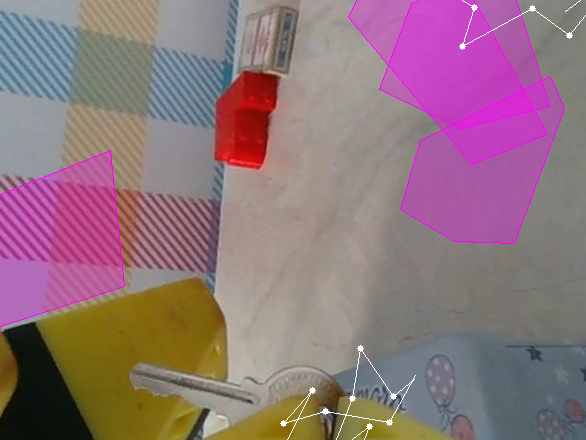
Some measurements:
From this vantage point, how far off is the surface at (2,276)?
The camera is separated from the surface at (2,276) by 633 millimeters.
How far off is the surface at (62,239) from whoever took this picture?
From the lens, the surface at (62,239) is about 660 millimeters away.
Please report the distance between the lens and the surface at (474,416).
The depth of the surface at (474,416) is 191 millimeters.
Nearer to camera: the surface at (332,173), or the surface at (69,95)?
Measured from the camera, the closer of the surface at (332,173) and the surface at (69,95) is the surface at (332,173).
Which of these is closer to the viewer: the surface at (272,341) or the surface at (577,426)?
Checking the surface at (272,341) against the surface at (577,426), the one with less depth is the surface at (577,426).
